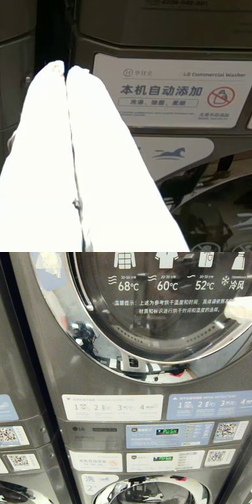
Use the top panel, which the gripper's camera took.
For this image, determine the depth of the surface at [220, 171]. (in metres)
0.684

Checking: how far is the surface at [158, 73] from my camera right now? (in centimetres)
52.4

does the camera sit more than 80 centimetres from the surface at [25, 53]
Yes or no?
no

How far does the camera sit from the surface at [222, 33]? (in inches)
19.6

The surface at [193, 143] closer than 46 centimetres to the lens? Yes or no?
no

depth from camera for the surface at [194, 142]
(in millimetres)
612

